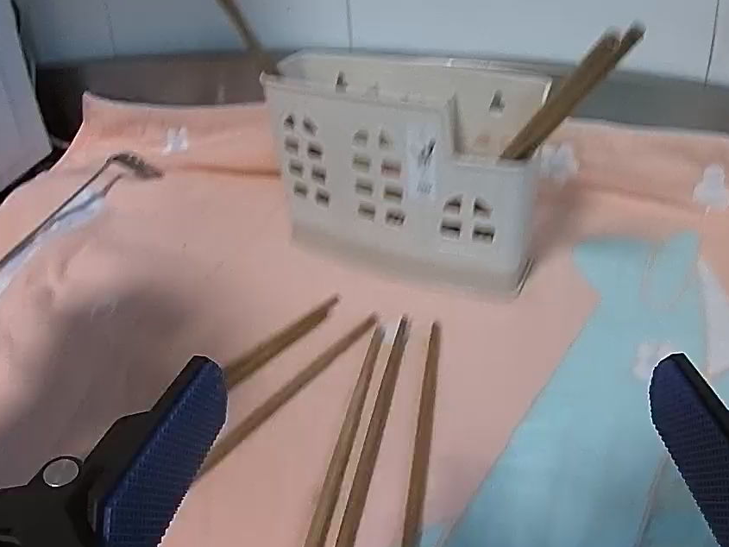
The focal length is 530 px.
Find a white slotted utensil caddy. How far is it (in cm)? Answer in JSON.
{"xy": [394, 176], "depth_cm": 34.4}
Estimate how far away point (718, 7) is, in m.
0.38
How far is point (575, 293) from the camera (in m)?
0.37
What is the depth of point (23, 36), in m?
0.58
